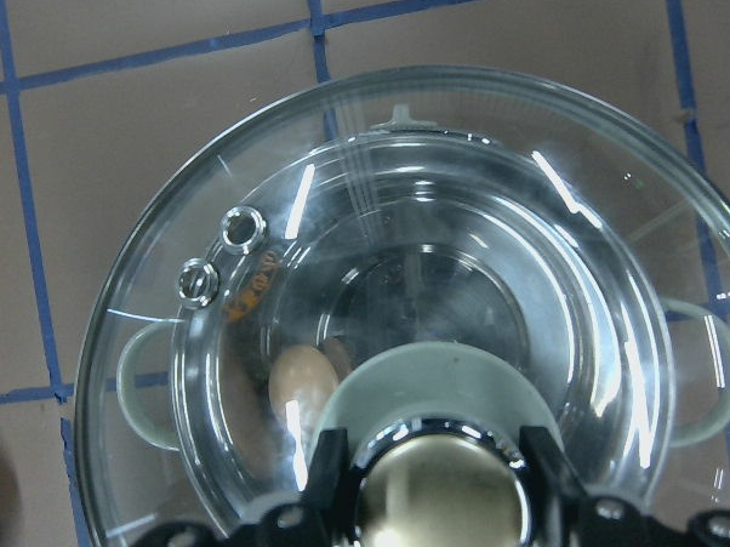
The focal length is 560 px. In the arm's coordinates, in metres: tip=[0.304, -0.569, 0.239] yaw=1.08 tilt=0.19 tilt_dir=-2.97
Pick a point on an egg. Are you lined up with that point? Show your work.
Egg: pixel (303, 377)
Where the gripper would land: (432, 459)
Gap right in the picture ~ -0.069 m
Gap up in the picture ~ 0.003 m
Picture right, in the arm's axes = (cos(yaw), sin(yaw)) = (cos(1.08), sin(1.08)) = (0.471, 0.882)
Picture up, in the arm's axes = (-sin(yaw), cos(yaw)) = (-0.882, 0.471)
Move = gap right * picture right + gap up * picture up = -0.069 * (0.471, 0.882) + 0.003 * (-0.882, 0.471) = (-0.035, -0.059) m
Goal = tip + move = (0.304, -0.569) + (-0.035, -0.059) = (0.269, -0.628) m
Length of the move = sqrt((-0.035)**2 + (-0.059)**2) = 0.069 m
Lined up (within 0.02 m)? 0.069 >= 0.02, so no
